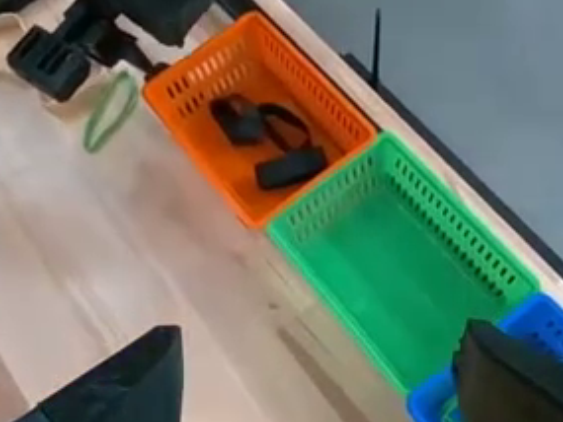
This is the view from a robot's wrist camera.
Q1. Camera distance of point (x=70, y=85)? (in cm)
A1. 42.2

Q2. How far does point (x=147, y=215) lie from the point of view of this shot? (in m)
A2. 0.516

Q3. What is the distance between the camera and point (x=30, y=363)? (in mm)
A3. 477

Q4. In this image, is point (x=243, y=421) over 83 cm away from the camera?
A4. Nope

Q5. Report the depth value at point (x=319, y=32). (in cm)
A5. 162.1

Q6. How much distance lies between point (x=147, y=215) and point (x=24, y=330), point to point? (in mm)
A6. 129

